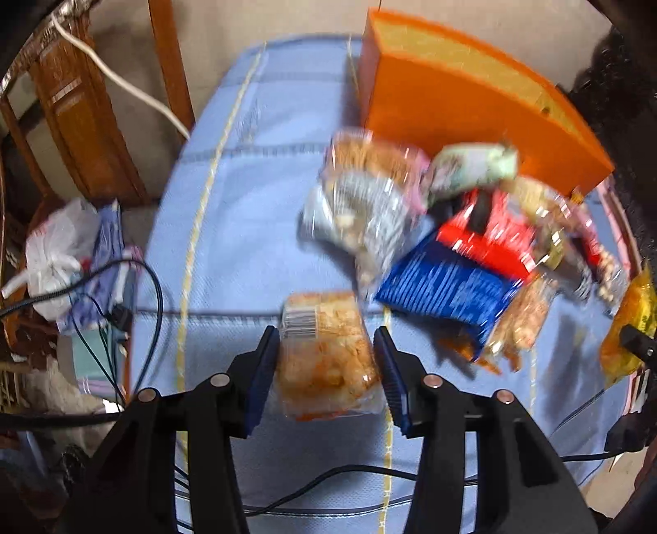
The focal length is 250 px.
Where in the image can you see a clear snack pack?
[324,353]

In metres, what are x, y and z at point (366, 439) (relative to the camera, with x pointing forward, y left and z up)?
(0.152, -0.030, -0.122)

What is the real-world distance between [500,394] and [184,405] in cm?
10.7

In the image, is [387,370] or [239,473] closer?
[387,370]

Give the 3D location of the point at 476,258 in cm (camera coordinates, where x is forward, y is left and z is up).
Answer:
(13.2, -9.0, 0.8)

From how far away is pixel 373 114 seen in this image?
0.610 ft

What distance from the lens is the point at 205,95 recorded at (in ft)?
1.373

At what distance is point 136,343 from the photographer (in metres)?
0.163

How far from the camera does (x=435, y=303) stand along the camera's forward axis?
5.85 inches

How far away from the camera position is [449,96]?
15.0 cm

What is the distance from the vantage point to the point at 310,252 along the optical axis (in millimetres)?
196

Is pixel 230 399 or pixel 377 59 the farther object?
pixel 377 59

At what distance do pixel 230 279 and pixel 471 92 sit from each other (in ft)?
0.811

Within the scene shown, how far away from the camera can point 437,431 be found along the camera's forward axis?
53 millimetres

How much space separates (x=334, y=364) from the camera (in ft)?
0.331

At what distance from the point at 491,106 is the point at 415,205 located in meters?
0.122

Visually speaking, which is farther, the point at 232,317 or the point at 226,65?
the point at 226,65

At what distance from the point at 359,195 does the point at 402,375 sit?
111mm
